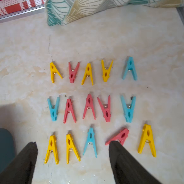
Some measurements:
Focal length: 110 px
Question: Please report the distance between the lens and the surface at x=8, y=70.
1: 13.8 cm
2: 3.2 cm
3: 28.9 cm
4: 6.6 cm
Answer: 3

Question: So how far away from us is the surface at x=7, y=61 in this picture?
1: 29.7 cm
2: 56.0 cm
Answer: 1

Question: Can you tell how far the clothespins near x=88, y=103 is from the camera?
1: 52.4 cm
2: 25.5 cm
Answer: 2

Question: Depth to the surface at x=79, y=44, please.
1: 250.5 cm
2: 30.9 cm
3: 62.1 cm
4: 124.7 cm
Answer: 2

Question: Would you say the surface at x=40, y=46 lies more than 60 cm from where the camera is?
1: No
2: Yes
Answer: 1

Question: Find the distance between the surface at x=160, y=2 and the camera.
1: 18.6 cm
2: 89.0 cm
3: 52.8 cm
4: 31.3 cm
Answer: 4

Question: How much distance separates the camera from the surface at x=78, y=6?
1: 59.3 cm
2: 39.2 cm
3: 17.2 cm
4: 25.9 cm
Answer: 4

